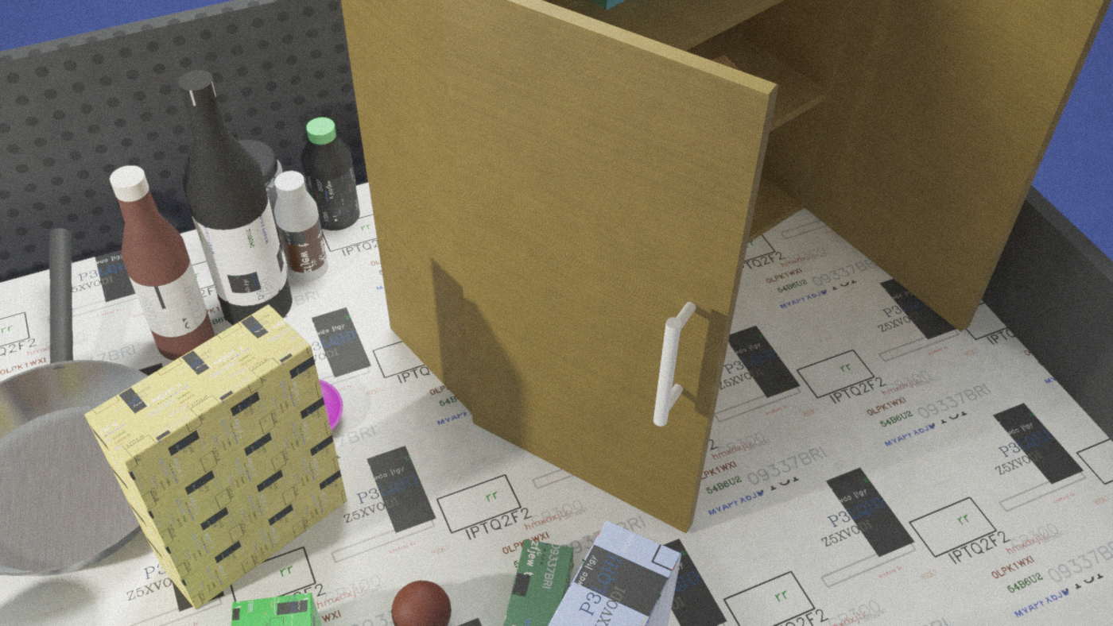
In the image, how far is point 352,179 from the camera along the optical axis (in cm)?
129.0

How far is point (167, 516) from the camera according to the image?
0.90m

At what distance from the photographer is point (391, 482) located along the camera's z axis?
109.3 centimetres

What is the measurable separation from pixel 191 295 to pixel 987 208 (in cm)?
79.7

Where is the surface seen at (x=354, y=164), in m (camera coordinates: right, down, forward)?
(-0.259, -0.192, 1.457)

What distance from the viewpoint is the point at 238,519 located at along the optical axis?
96.9 centimetres

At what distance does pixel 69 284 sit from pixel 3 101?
210 mm

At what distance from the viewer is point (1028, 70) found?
3.299 ft

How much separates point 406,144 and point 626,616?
45.1cm

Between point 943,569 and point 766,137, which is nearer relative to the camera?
point 766,137

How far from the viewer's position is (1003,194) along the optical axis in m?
1.09

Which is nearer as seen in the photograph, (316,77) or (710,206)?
(710,206)

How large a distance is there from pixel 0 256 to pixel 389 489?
0.60 meters

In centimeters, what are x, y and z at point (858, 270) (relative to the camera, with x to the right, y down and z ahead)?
(34.4, -4.8, 128.9)

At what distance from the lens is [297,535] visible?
105.0 centimetres

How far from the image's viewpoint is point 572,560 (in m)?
1.01

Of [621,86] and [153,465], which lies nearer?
[621,86]
